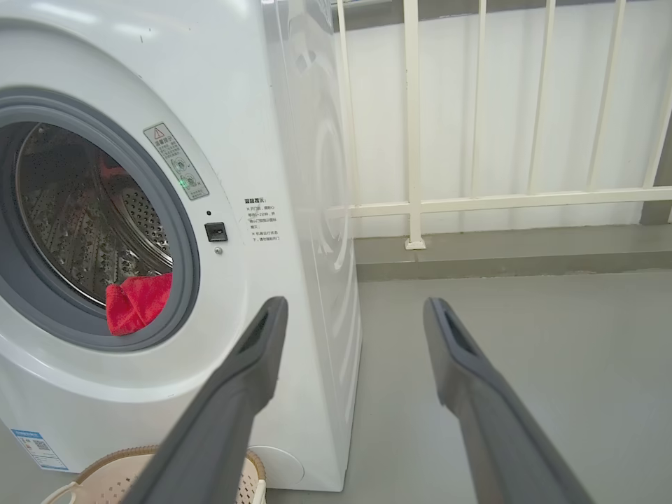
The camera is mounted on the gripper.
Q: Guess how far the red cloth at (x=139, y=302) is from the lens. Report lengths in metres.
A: 0.468 m
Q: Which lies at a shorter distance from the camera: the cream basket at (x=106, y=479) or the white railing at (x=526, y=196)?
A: The cream basket
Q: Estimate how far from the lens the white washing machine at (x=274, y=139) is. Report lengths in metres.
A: 0.322 m
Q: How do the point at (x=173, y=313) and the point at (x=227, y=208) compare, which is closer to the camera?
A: The point at (x=227, y=208)
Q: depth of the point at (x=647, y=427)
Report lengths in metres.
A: 0.586 m
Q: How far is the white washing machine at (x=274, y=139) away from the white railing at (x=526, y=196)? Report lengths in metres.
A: 1.119 m
